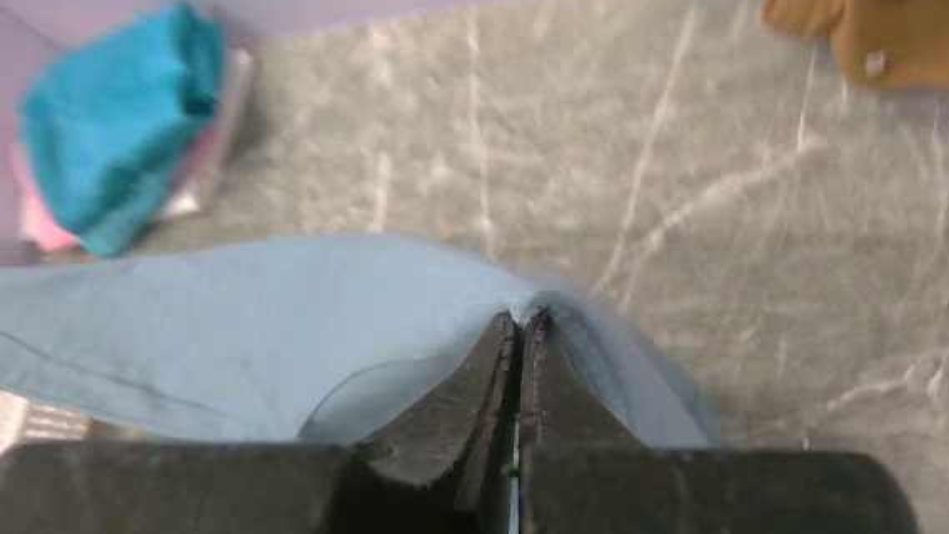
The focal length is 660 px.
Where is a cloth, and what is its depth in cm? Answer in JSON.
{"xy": [112, 112], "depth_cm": 64.9}
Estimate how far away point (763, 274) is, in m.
0.48
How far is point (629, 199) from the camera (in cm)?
54.2
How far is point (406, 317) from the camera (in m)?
0.27
